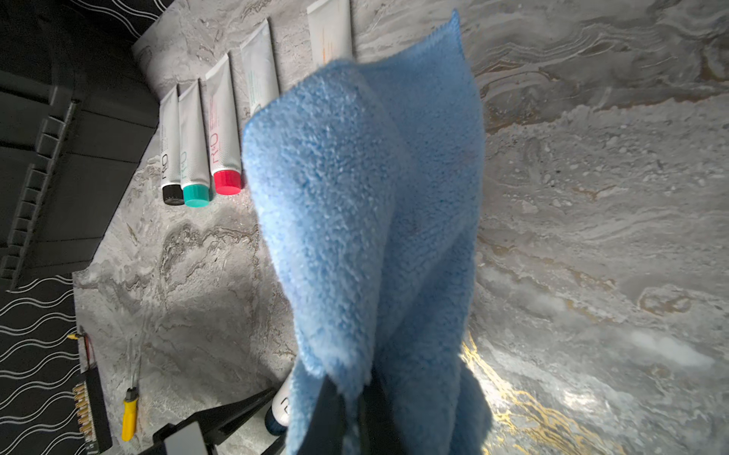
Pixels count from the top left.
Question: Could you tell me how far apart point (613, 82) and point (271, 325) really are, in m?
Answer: 0.348 metres

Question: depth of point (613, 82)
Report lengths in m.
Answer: 0.159 metres

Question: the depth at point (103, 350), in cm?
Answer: 51.3 centimetres

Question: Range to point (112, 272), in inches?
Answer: 19.0 inches

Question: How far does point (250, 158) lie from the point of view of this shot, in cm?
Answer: 8.7 centimetres

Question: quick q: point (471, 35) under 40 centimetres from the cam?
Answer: yes

